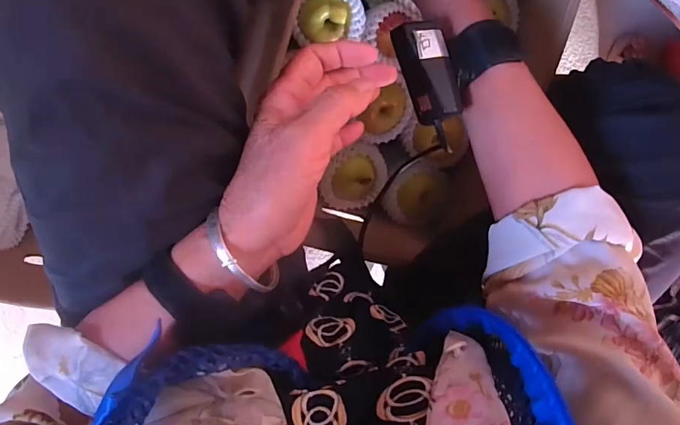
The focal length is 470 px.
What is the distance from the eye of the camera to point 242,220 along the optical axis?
0.217m

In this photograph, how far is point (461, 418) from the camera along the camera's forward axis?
19.6 cm

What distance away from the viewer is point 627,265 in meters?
0.232

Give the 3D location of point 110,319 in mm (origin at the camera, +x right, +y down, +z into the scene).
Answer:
(-126, 61, 230)

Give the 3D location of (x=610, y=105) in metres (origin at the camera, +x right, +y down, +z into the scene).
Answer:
(0.207, -0.076, 0.300)

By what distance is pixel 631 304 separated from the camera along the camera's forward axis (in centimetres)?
22.7

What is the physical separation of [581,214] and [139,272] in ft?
0.811

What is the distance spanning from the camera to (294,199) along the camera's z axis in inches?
8.71

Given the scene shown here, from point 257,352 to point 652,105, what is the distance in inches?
12.34

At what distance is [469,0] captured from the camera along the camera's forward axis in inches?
12.01

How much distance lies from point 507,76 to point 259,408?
0.833 feet

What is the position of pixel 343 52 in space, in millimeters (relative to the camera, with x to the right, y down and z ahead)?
(3, -92, 257)

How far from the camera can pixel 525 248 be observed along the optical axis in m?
0.263

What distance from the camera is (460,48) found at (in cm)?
30.2

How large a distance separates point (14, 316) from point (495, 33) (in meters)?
0.924

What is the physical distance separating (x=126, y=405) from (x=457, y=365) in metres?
0.162

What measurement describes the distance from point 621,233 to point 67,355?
1.083ft

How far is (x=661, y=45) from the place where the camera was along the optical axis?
65.3 cm
